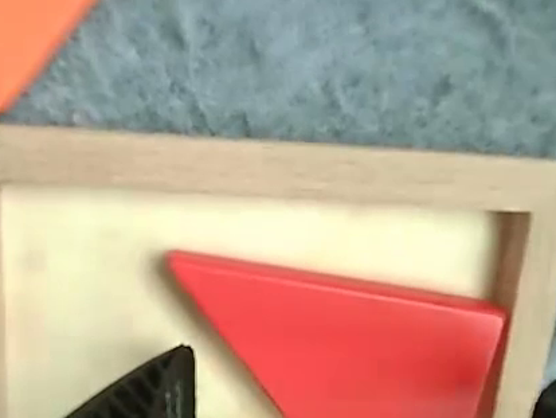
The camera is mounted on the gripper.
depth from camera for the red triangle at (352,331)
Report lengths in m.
0.121 meters

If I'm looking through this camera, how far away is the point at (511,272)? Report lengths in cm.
12.8 centimeters

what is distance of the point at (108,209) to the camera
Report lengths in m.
0.115 meters

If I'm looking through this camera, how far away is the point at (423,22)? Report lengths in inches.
4.7 inches

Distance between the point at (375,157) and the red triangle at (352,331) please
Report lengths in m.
0.034 meters

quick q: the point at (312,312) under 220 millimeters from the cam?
Yes

